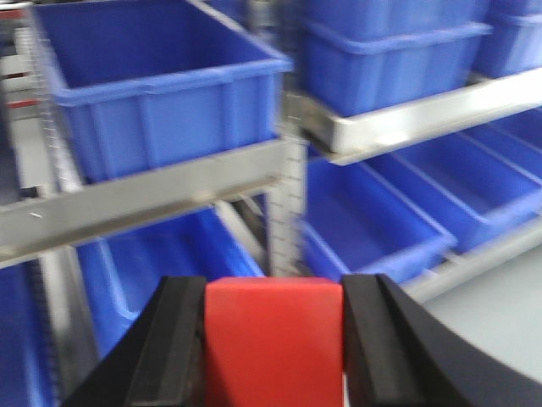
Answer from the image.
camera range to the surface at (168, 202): 77 centimetres
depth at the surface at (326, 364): 10 centimetres
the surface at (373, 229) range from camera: 136 centimetres
